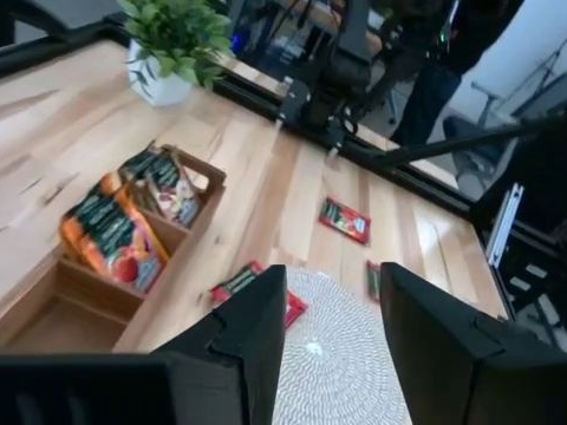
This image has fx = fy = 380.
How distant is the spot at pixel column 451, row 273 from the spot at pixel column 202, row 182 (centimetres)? About 38.6 centimetres.
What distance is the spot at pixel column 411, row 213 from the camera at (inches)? 25.4 inches, roughly.
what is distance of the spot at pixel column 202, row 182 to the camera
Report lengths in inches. About 16.3 inches.
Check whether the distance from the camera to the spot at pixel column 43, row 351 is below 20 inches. Yep
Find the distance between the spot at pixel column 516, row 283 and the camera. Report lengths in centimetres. Close to 76.1 centimetres.
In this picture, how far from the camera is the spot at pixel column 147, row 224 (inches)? 12.8 inches or so.
